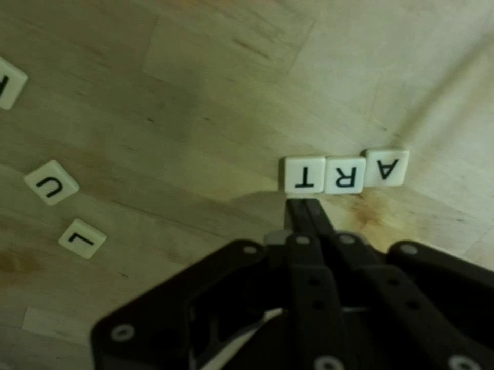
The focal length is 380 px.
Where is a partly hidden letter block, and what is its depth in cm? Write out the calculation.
Position in the image: (50, 180)
Edges: (38, 168), (65, 198)
Span in the image = sqrt((65 - 38)^2 + (198 - 168)^2) = 40 px
Real span: about 1.8 cm
Depth = focal length * real span / span in the image = 380 * 1.8 / 40 = 17.1 cm
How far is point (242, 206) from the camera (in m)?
0.191
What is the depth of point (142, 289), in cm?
22.2
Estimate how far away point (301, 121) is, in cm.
16.8
